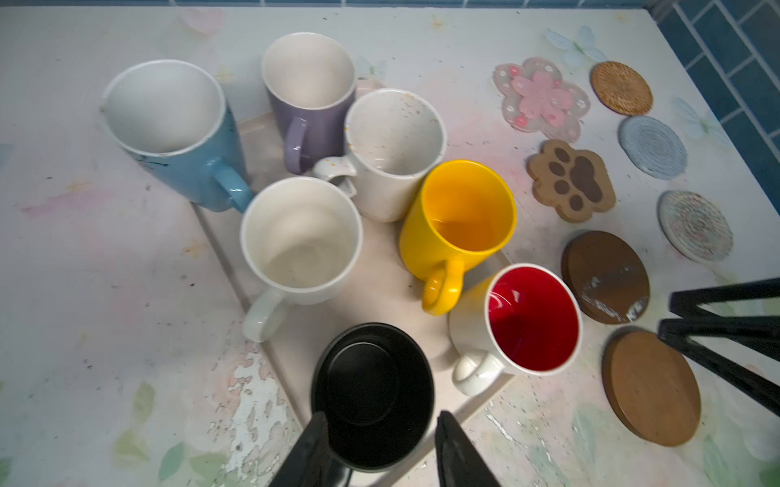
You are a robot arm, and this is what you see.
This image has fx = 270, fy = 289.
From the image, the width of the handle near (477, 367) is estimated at 0.036 meters.
